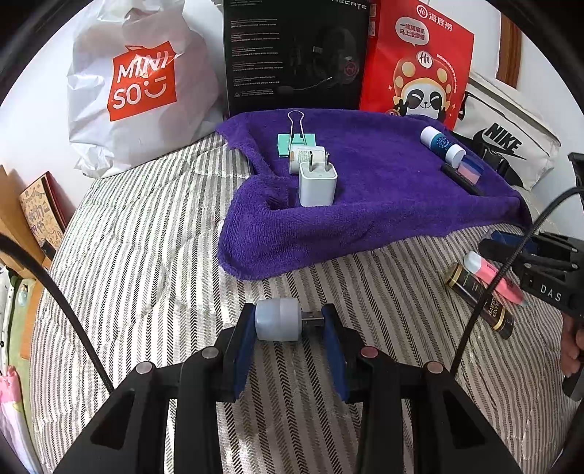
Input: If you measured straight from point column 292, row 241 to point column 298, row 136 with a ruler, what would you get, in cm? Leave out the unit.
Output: 15.0
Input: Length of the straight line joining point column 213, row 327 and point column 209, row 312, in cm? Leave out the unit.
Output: 1.1
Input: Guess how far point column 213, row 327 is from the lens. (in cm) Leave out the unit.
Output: 12.0
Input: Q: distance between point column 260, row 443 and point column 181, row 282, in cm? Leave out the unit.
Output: 11.1
